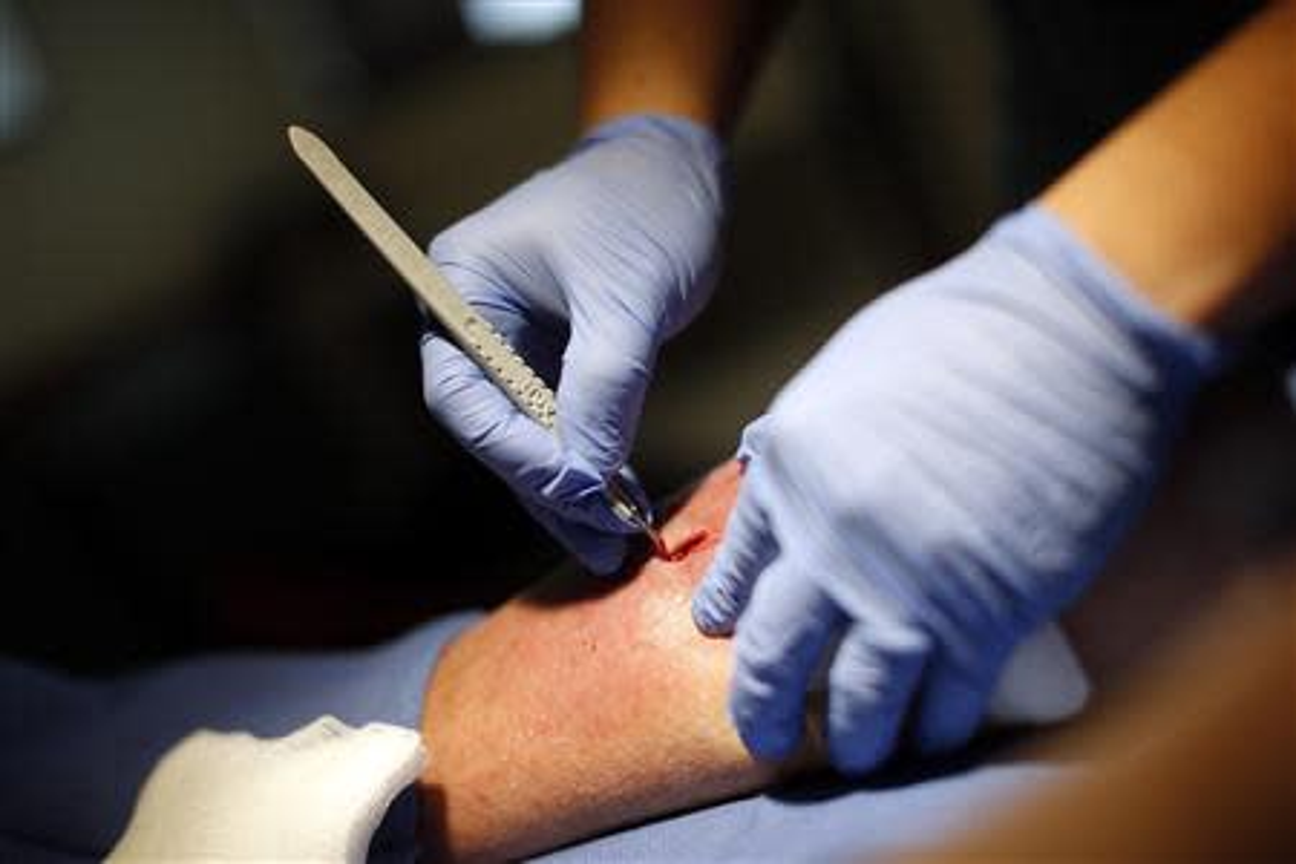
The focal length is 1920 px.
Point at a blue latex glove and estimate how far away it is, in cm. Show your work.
Position in the image: (943, 493)
Endpoints: (747, 741), (1110, 275)
Apparent size = √((1110 − 747)² + (741 − 275)²) = 591 px
Actual size ≈ 16.0 cm
Depth = focal length × actual size / apparent size = 1920 × 16.0 / 591 = 52.0 cm
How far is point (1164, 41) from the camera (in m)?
0.687
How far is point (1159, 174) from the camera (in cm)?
50.2
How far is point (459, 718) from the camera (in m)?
0.640
